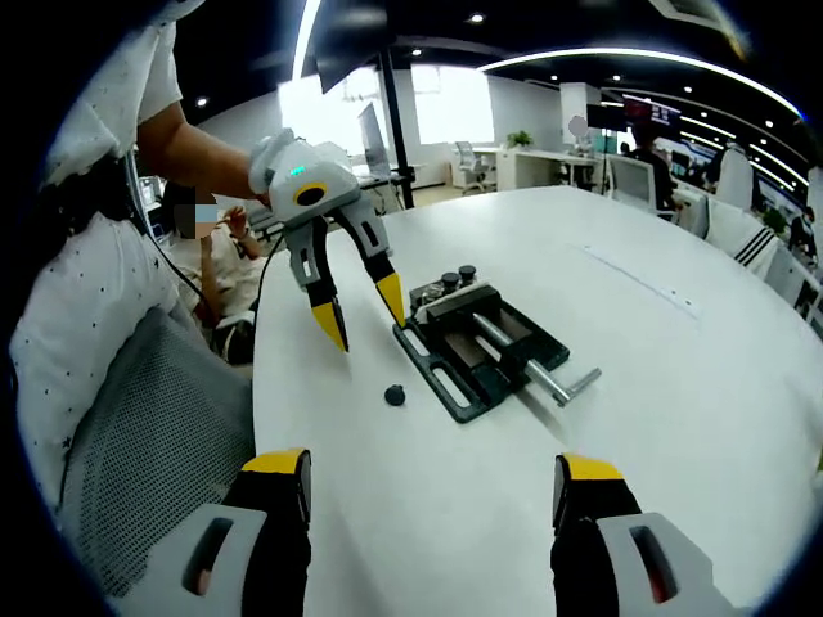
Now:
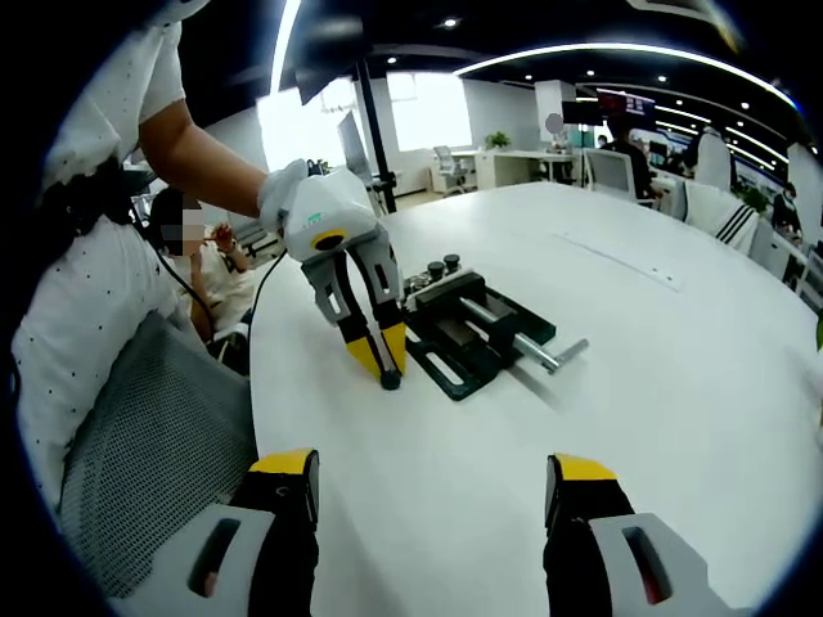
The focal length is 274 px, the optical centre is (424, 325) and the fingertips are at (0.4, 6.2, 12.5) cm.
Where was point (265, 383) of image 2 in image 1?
[268, 381]
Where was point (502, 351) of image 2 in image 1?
[512, 376]
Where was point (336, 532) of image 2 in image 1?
[332, 535]
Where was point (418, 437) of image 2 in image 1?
[419, 456]
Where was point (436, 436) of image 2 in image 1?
[439, 455]
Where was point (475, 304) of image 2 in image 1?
[488, 321]
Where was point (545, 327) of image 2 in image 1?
[559, 350]
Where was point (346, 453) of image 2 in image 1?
[346, 458]
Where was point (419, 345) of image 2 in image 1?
[427, 359]
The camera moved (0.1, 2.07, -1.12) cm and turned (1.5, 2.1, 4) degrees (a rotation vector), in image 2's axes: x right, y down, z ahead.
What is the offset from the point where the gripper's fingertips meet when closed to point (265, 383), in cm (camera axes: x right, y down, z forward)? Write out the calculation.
Same point in image 1: (268, 381)
Lens distortion: too large to triangulate
Depth ~ 27.8 cm
Right of the camera ~ -18.8 cm
Down from the camera ~ 6.8 cm
From the fingertips = (right, down, depth) - fingertips = (-18.8, 6.8, 27.8) - (0.4, 6.2, 12.5) = (-19.2, 0.6, 15.3) cm
Would the fingertips close on that exact spot? no
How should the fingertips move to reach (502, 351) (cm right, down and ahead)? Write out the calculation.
Same point in image 1: (512, 376)
Lens distortion: small
Without the rotation = (512, 376) rotated by (-1.5, -2.1, -4) degrees = (505, 377)
Shift in y = 377 - 351 = 26 px
Pixels from centre = 377 - 325 = 52 px
Depth = (focal length * move down - pixels from centre * move ahead) / shift = (274 * 2.07 - 52 * (-1.12)) / 26 = (567.18 - (-58.24)) / 26 = 625.42 / 26 = 24.1 cm
Right of the camera ~ 7.0 cm
Down from the camera ~ 2.3 cm
From the fingertips = (right, down, depth) - fingertips = (7.0, 2.3, 24.1) - (0.4, 6.2, 12.5) = (6.6, -3.9, 11.6) cm
Would the fingertips close on that exact spot? no
